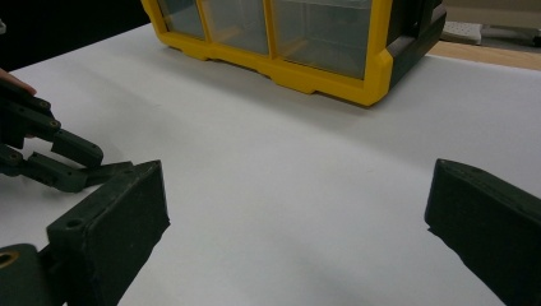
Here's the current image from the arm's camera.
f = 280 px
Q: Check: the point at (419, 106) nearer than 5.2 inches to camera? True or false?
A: False
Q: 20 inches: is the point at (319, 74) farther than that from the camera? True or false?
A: False
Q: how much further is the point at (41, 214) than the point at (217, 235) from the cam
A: 1.3 inches behind.
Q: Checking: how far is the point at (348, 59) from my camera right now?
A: The point at (348, 59) sits about 10.1 inches away.
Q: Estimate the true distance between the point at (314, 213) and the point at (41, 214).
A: They're about 8.3 inches apart.
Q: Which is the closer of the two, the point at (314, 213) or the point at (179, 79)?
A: The nearer one is the point at (314, 213).
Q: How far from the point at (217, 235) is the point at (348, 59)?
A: Estimated: 7.6 inches.
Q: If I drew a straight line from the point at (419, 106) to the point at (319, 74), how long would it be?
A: My estimate is 3.9 inches.
